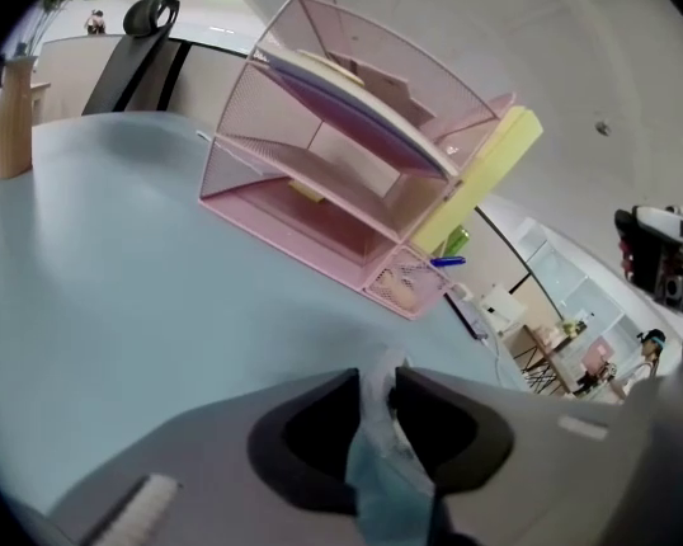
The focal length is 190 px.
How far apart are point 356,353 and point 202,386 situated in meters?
0.117

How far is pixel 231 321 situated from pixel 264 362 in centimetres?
3.8

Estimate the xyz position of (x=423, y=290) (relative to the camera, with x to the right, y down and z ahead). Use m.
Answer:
(0.104, 0.022, 0.229)

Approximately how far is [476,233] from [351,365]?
2.604 feet

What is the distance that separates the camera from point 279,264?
200mm

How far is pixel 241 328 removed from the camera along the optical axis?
0.128 metres

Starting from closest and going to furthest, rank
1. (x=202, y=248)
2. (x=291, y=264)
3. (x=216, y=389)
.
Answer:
(x=216, y=389), (x=202, y=248), (x=291, y=264)

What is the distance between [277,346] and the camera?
13.2 cm

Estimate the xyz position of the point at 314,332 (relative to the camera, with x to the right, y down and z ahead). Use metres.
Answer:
(-0.024, 0.050, 0.158)

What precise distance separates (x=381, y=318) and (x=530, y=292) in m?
1.282

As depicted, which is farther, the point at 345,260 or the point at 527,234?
the point at 527,234

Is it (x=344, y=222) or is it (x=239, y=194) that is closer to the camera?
(x=239, y=194)

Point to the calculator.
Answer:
(378,394)

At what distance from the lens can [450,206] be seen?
220mm

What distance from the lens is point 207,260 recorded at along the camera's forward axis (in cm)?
15.4

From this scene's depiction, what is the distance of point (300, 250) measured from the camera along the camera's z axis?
9.21 inches

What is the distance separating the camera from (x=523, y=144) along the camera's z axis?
0.503ft

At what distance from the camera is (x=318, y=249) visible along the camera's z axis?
26.1cm
